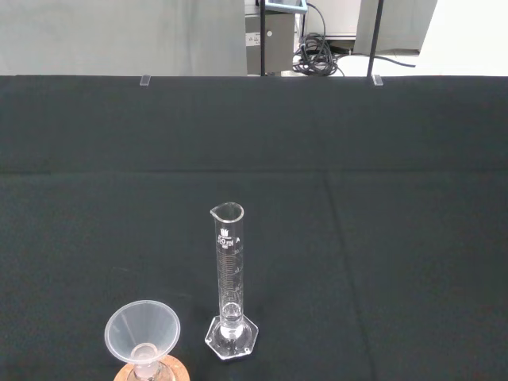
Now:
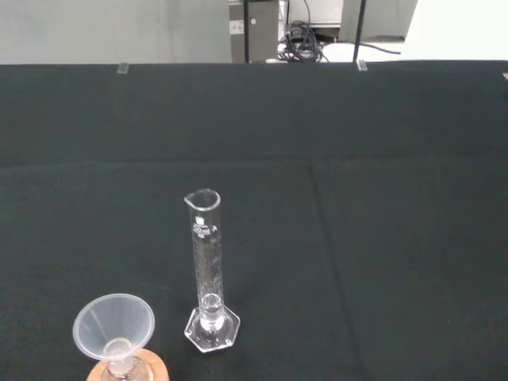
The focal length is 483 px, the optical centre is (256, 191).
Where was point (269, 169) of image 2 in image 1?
[286, 182]
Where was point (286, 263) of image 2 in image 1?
[302, 274]
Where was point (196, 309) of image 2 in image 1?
[216, 317]
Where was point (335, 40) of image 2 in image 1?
[350, 53]
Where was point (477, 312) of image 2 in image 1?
[490, 326]
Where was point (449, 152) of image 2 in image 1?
[464, 168]
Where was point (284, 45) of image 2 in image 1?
[299, 57]
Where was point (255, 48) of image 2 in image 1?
[271, 59]
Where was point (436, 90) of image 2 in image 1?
[451, 106]
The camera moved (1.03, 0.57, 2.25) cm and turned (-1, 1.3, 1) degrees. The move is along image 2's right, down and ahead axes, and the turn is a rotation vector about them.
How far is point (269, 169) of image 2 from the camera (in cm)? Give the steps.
Same point in image 1: (286, 182)
Lens distortion: small
Corrected for the turn = (286, 182) rotated by (1, -1.3, -1) degrees = (275, 173)
Parallax in x = 275 - 269 = 6 px, too small to triangulate
Depth ~ 75.9 cm
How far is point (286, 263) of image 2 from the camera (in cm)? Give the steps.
Same point in image 1: (302, 274)
Lens distortion: small
Corrected for the turn = (302, 274) rotated by (1, -1.3, -1) degrees = (292, 264)
Parallax in x = 292 - 286 = 6 px, too small to triangulate
Depth ~ 61.7 cm
